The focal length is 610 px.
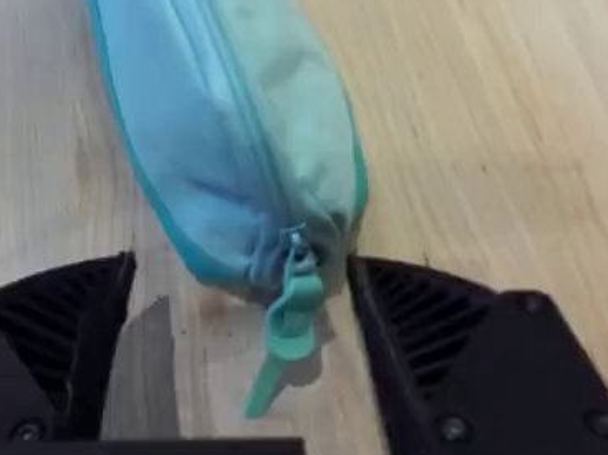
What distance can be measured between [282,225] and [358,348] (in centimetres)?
6.4

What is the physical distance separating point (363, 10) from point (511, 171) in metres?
0.103

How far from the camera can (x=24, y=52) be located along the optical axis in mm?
285

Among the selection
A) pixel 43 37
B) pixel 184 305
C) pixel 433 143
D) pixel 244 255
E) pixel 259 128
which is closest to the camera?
pixel 259 128

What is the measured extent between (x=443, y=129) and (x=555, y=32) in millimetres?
73

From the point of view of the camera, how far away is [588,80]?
27.3cm

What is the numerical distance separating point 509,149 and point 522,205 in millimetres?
26

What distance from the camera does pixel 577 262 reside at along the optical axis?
24.1cm

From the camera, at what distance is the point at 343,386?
8.80 inches

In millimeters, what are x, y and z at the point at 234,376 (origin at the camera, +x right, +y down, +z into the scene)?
(-26, 55, 225)

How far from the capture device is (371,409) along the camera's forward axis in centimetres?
22.0

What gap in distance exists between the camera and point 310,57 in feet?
0.718

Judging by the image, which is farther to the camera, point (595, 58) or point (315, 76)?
point (595, 58)

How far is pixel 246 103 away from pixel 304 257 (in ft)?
0.190

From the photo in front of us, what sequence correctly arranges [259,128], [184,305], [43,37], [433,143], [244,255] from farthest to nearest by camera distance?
[43,37], [433,143], [184,305], [244,255], [259,128]

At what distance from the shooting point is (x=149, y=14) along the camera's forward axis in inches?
8.07

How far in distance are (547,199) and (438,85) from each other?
6.7cm

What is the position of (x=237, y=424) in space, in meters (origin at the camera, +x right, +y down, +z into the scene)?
(-0.024, 0.071, 0.218)

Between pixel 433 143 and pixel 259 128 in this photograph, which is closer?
pixel 259 128

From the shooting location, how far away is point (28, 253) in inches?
9.60

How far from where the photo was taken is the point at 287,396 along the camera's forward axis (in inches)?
8.74

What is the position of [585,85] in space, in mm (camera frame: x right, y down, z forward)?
(119, -61, 272)

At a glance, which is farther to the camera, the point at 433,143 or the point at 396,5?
the point at 396,5
